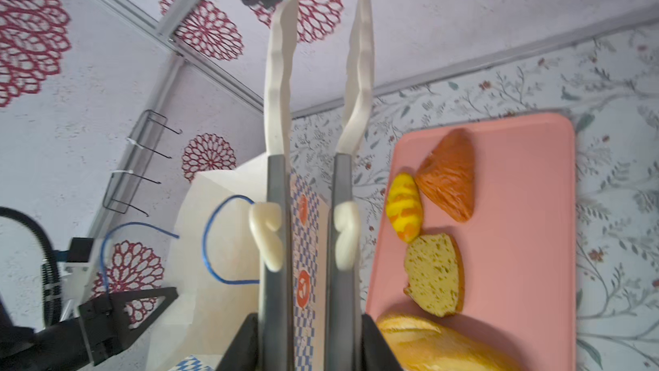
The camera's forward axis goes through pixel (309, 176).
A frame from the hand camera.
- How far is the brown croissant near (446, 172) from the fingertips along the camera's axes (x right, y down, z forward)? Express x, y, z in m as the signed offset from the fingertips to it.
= (0.217, -0.054, 0.337)
